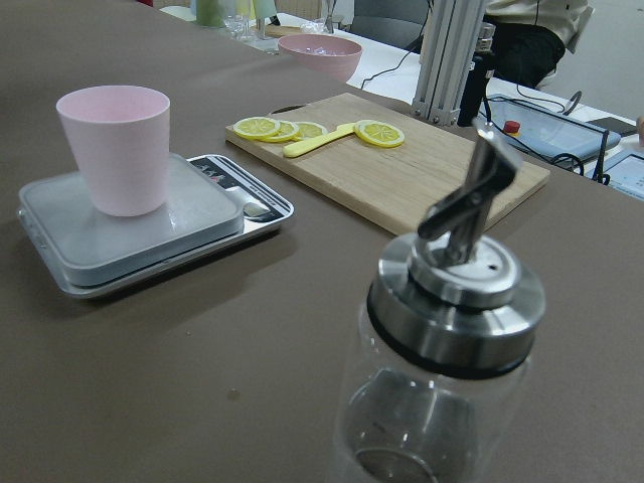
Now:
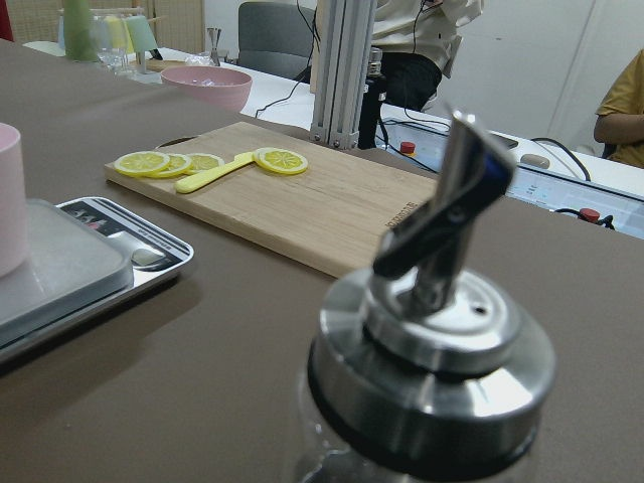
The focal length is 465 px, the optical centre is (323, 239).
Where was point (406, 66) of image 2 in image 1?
[525, 39]
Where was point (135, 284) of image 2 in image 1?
[244, 231]
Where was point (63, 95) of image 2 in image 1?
[193, 60]
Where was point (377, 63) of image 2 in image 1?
[488, 40]
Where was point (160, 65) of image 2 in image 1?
[277, 31]
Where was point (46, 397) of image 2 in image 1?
[174, 310]
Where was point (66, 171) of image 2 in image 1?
[194, 130]
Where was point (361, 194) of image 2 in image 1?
[452, 171]
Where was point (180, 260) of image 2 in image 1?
[282, 215]
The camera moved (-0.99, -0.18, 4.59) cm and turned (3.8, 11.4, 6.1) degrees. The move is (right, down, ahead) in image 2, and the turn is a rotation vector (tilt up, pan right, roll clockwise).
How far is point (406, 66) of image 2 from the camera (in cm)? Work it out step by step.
Same point in image 1: (525, 39)
Lens distortion: small
Corrected for the turn = (525, 39) rotated by (-3.8, -11.4, -6.1) degrees = (401, 71)
Disparity in x = 401 - 406 = -5 px, too small to triangulate
Depth ≈ 147.1 cm
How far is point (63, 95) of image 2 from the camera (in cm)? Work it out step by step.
Same point in image 1: (193, 60)
Lens distortion: small
Corrected for the turn = (193, 60) rotated by (-3.8, -11.4, -6.1) degrees = (72, 102)
Disparity in x = 72 - 63 = 9 px, too small to triangulate
Depth ≈ 76.0 cm
